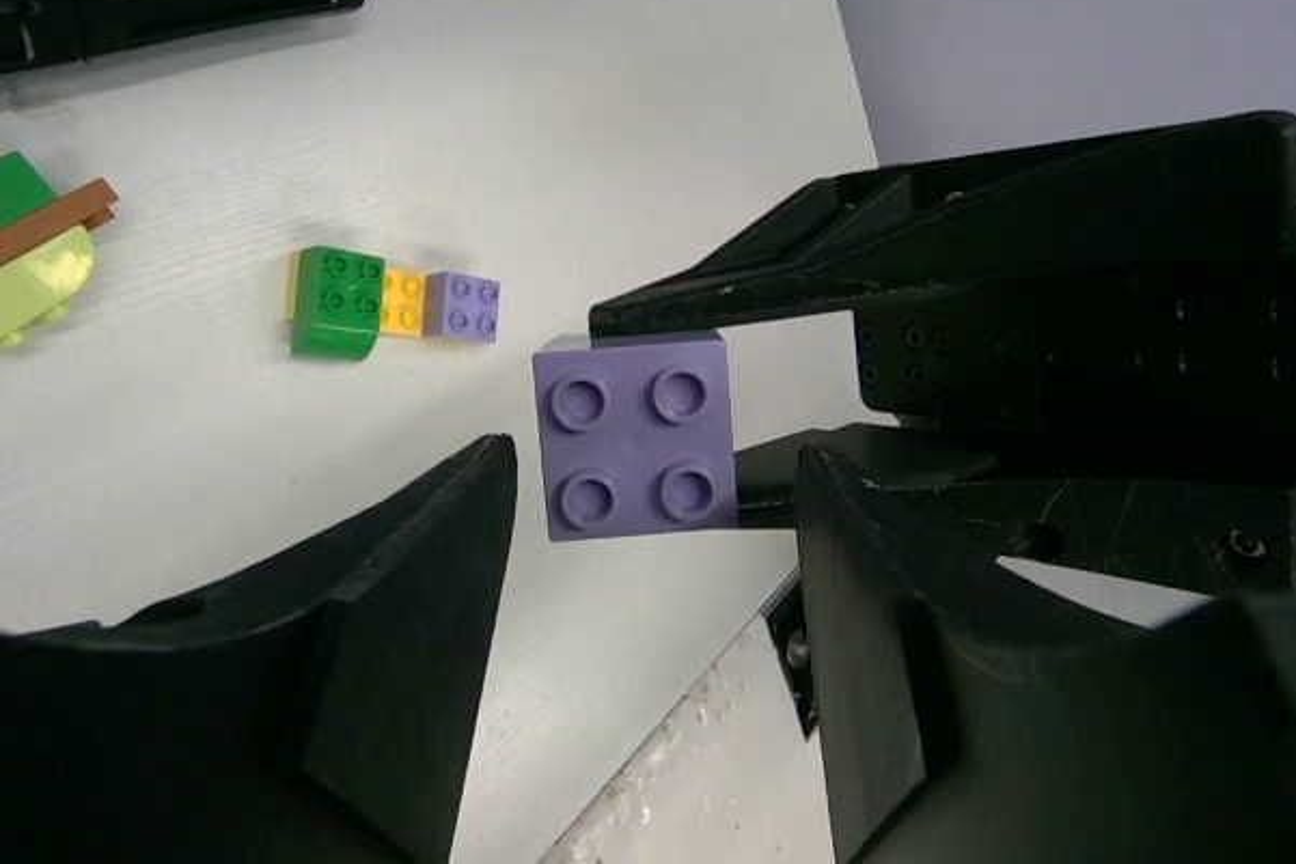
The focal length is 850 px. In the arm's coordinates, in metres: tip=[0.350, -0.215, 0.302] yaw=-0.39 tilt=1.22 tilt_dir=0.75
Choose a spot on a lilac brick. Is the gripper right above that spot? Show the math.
Lilac brick: pixel (635, 416)
Where the gripper would land: (137, 464)
Gap right in the picture ≈ -0.004 m
Gap up in the picture ≈ 0.006 m
Picture right, in the arm's axes = (cos(yaw), sin(yaw)) = (cos(-0.39), sin(-0.39)) = (0.925, -0.380)
Picture up, in the arm's axes = (-sin(yaw), cos(yaw)) = (0.380, 0.925)
Move = gap right × picture right + gap up × picture up = -0.004 × (0.925, -0.380) + 0.006 × (0.380, 0.925) = (-0.001, 0.007) m
Goal = tip + move = (0.350, -0.215) + (-0.001, 0.007) = (0.349, -0.208) m
Distance to move = √((-0.001)² + 0.007²) = 0.007 m
Lined up (within 0.02 m)? 0.007 < 0.02, so yes
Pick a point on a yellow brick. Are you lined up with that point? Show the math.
Yellow brick: pixel (404, 287)
Where the gripper would land: (137, 464)
Gap right in the picture ≈ 0.103 m
Gap up in the picture ≈ 0.087 m
Picture right, in the arm's axes = (cos(yaw), sin(yaw)) = (cos(-0.39), sin(-0.39)) = (0.925, -0.380)
Picture up, in the arm's axes = (-sin(yaw), cos(yaw)) = (0.380, 0.925)
Move = gap right × picture right + gap up × picture up = 0.103 × (0.925, -0.380) + 0.087 × (0.380, 0.925) = (0.128, 0.041) m
Goal = tip + move = (0.350, -0.215) + (0.128, 0.041) = (0.478, -0.174) m
Distance to move = √(0.128² + 0.041²) = 0.134 m
Lined up (within 0.02 m)? 0.134 ≥ 0.02, so no
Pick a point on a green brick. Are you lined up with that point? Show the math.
Green brick: pixel (337, 281)
Where the gripper would land: (137, 464)
Gap right in the picture ≈ 0.061 m
Gap up in the picture ≈ 0.079 m
Picture right, in the arm's axes = (cos(yaw), sin(yaw)) = (cos(-0.39), sin(-0.39)) = (0.925, -0.380)
Picture up, in the arm's axes = (-sin(yaw), cos(yaw)) = (0.380, 0.925)
Move = gap right × picture right + gap up × picture up = 0.061 × (0.925, -0.380) + 0.079 × (0.380, 0.925) = (0.086, 0.050) m
Goal = tip + move = (0.350, -0.215) + (0.086, 0.050) = (0.436, -0.165) m
Distance to move = √(0.086² + 0.050²) = 0.099 m
Lined up (within 0.02 m)? 0.099 ≥ 0.02, so no
